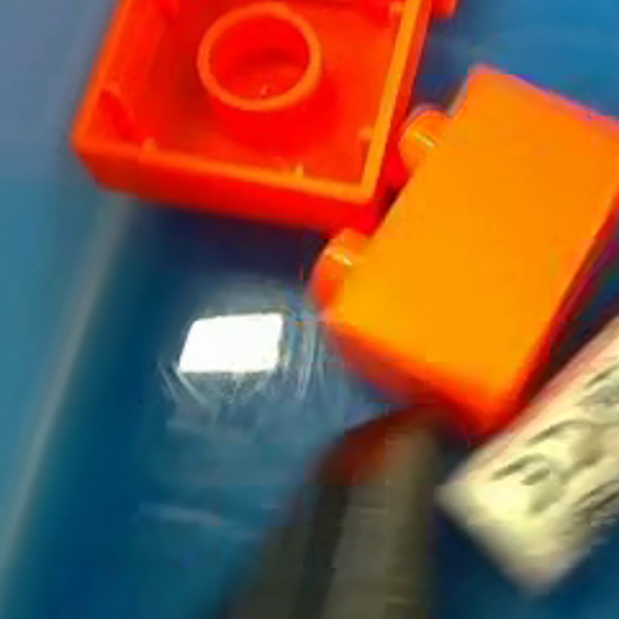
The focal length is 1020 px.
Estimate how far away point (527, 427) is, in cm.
10.1
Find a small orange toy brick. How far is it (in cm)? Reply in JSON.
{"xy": [448, 304], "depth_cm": 9.9}
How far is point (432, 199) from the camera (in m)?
0.10
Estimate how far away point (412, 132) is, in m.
0.11
